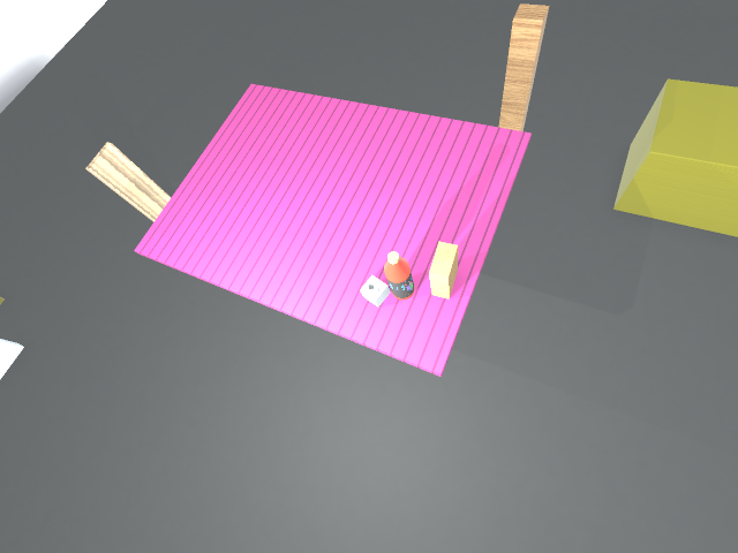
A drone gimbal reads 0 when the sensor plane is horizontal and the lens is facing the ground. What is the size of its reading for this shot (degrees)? approximately 27 deg
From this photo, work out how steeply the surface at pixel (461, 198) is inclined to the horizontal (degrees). approximately 0 deg
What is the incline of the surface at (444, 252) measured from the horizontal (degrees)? approximately 0 deg
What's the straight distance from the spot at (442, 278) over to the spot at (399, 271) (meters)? approximately 0.114 m
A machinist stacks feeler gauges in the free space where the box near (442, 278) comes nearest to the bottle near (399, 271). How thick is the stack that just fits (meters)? approximately 0.054 m
